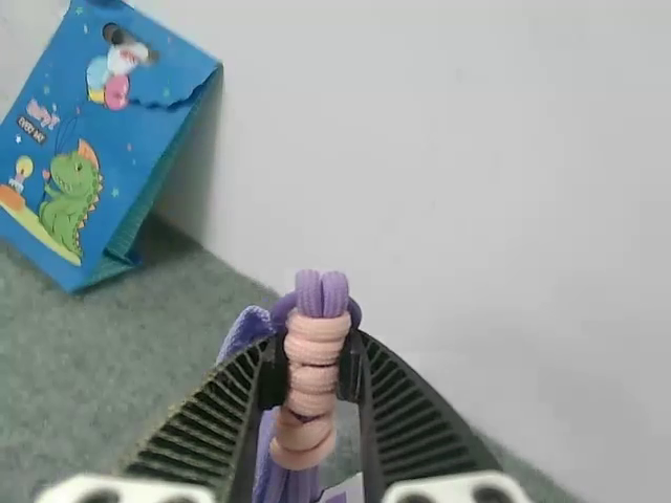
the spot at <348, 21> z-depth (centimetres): 37
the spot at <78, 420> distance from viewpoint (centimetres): 37
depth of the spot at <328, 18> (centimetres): 38
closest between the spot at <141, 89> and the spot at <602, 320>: spot at <602, 320>
